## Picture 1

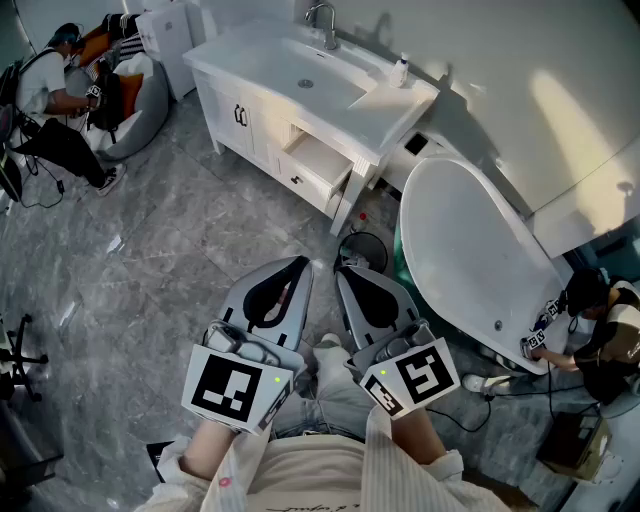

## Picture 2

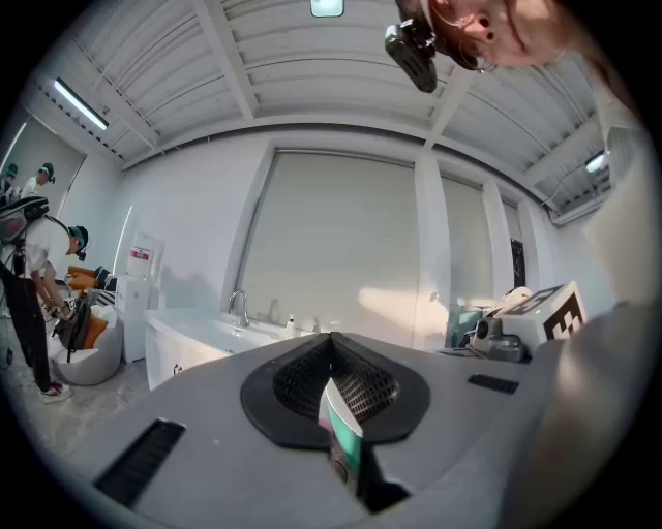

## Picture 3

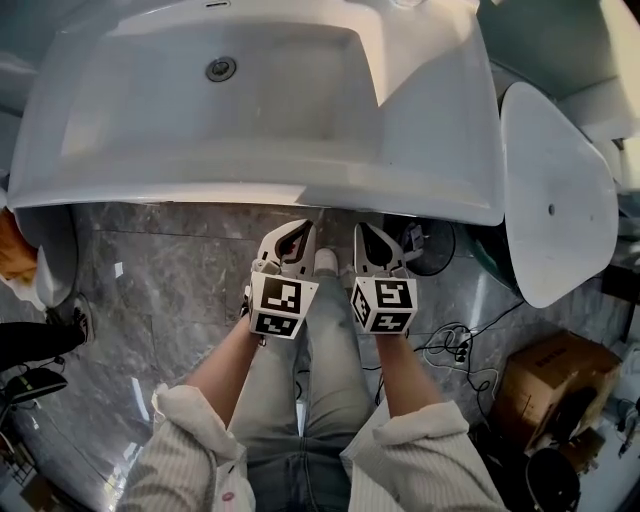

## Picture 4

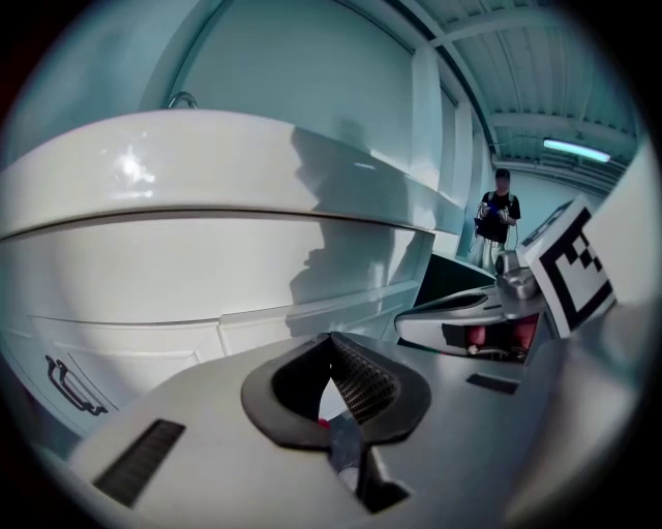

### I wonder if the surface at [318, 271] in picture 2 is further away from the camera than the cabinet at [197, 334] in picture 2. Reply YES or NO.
YES.

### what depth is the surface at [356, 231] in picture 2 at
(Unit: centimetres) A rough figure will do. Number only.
132

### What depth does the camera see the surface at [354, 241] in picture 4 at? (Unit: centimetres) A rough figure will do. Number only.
16

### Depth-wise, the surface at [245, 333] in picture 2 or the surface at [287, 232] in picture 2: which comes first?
surface at [245, 333] in picture 2

